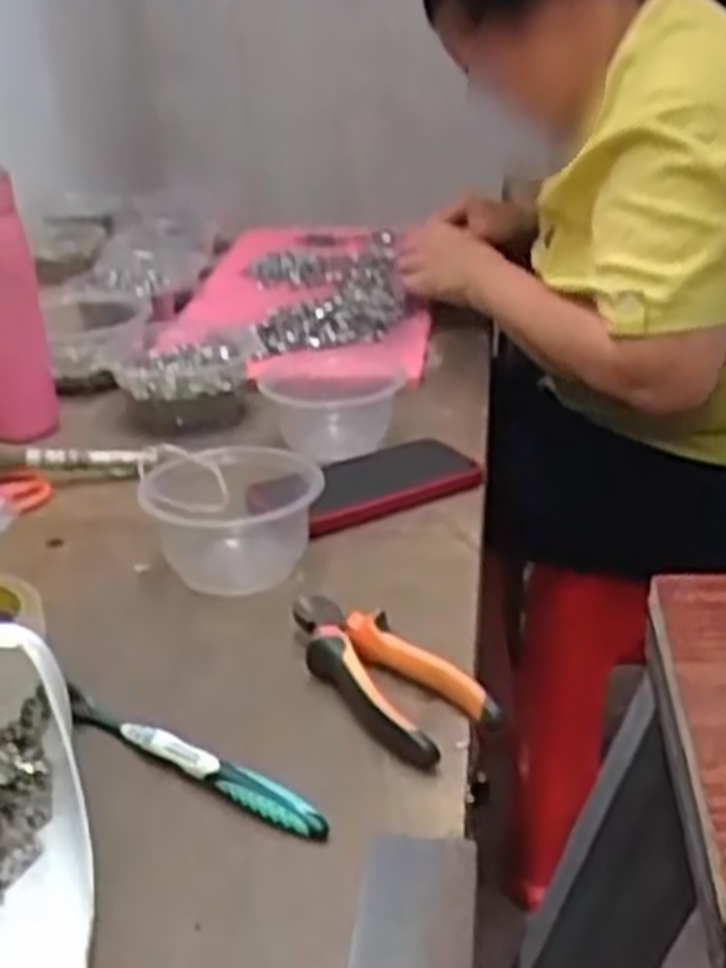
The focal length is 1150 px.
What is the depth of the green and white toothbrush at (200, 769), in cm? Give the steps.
Edges: (70, 702), (329, 830)
Physical size parallel to the image plane ≈ 14.4 cm
Apparent size = √((329 - 70)² + (830 - 702)²) = 289 px
Depth = focal length · physical size / apparent size = 1150 · 14.4 / 289 = 57.3 cm
